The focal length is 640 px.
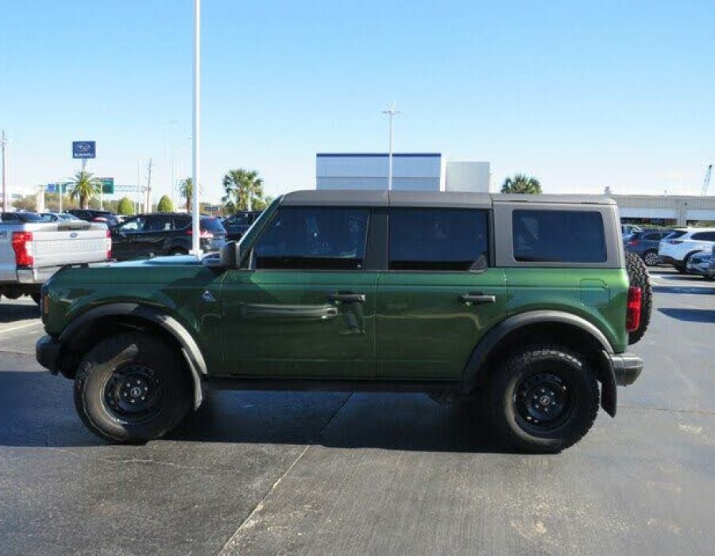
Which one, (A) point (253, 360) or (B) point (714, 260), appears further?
(B) point (714, 260)

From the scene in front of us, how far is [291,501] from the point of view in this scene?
394cm

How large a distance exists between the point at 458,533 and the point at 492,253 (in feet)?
6.63

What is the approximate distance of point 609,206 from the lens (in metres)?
4.84

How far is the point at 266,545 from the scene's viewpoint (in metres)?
3.41

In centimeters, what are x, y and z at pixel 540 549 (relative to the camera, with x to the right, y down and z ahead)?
(97, 144, 342)

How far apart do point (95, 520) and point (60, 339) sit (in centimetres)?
162

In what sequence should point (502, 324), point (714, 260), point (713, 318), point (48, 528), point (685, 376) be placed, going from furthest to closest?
1. point (714, 260)
2. point (713, 318)
3. point (685, 376)
4. point (502, 324)
5. point (48, 528)

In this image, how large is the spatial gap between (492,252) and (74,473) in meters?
3.29

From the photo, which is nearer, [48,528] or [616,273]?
[48,528]

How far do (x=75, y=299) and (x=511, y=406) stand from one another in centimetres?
333

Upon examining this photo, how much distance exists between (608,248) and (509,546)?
2335mm

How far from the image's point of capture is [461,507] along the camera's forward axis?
12.8 feet

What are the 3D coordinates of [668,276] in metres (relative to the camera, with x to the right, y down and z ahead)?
(10.67, -0.04, 22.09)

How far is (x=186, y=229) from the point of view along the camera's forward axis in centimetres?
1841

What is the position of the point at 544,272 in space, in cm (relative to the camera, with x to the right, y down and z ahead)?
(136, -4, 469)

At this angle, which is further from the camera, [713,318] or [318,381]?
[713,318]

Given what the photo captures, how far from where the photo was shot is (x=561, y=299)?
462cm

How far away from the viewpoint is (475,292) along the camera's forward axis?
462 cm

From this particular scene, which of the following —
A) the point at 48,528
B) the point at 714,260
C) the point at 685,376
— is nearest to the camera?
the point at 48,528

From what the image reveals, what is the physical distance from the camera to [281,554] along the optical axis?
3314mm

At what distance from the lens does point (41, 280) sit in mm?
9594

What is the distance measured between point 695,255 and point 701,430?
59.4ft
